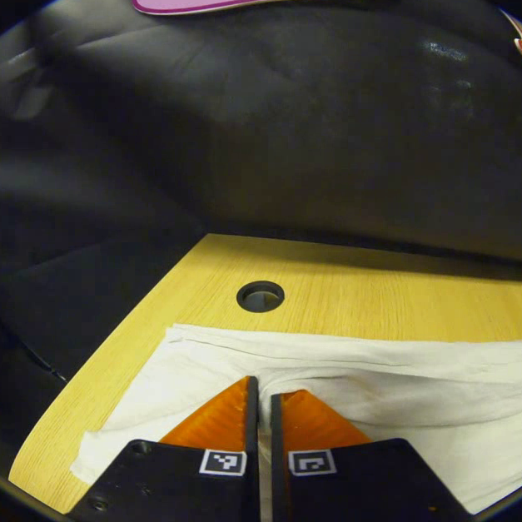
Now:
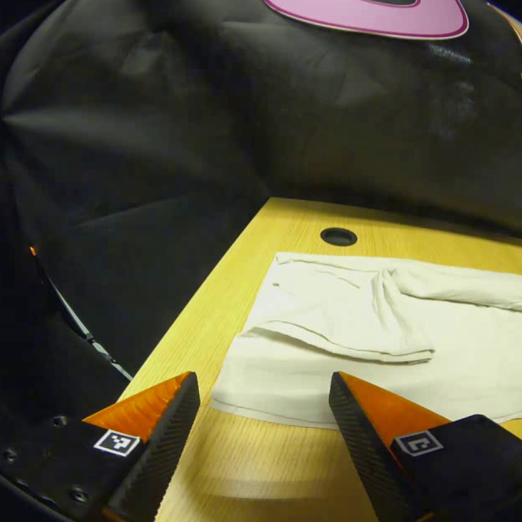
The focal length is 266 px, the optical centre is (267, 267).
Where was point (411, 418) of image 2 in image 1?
on the gripper
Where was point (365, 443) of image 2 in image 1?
on the gripper
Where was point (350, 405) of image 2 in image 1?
on the gripper
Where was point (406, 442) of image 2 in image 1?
on the gripper
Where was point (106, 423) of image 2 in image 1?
on the gripper
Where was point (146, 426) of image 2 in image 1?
on the gripper
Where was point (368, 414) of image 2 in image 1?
on the gripper
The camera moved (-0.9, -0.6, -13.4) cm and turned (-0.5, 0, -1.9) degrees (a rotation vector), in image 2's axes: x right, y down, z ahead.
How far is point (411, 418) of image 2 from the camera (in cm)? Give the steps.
Match in image 1: it moves with the camera, so can't triangulate
Depth ≈ 8.2 cm
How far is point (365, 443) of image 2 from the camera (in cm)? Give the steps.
Match in image 1: it moves with the camera, so can't triangulate
Depth ≈ 7.8 cm
